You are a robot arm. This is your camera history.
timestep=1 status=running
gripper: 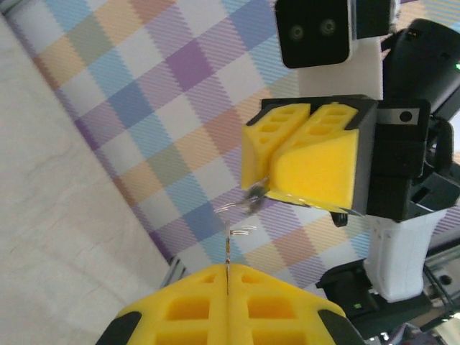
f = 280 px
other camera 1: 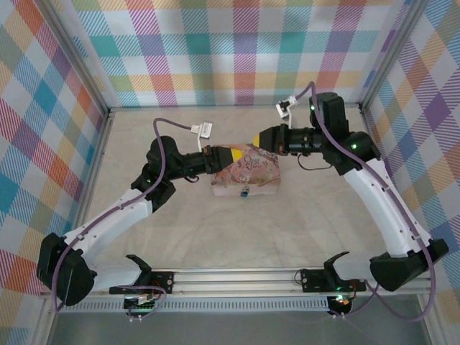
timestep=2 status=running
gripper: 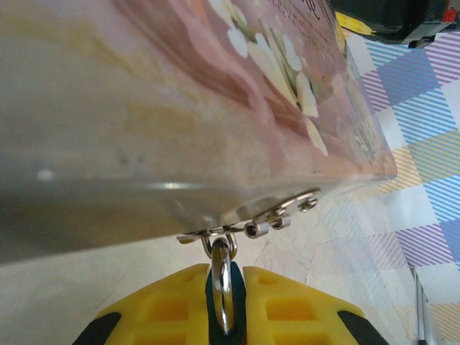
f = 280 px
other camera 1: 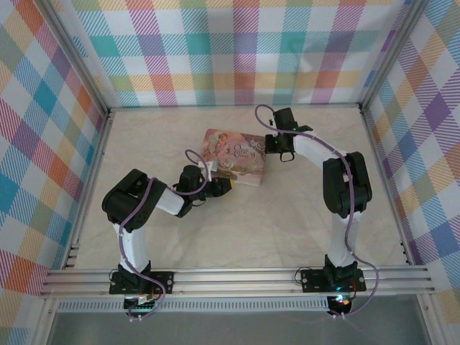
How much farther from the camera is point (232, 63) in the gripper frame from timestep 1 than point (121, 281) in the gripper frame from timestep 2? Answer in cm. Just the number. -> 54.5
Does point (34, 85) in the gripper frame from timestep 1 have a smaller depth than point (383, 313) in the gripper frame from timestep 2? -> nope
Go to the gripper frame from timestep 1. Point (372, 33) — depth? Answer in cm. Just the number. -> 15.2
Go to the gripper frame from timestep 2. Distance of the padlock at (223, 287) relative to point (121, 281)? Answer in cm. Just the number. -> 5.5
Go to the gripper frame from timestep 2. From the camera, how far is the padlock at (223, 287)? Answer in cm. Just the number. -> 6.7
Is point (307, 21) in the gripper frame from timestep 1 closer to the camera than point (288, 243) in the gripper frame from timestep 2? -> yep
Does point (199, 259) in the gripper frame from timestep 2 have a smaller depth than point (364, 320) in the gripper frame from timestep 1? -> yep
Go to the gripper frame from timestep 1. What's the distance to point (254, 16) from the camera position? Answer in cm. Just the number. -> 62.1
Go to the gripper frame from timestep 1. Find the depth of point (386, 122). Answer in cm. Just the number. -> 16.2
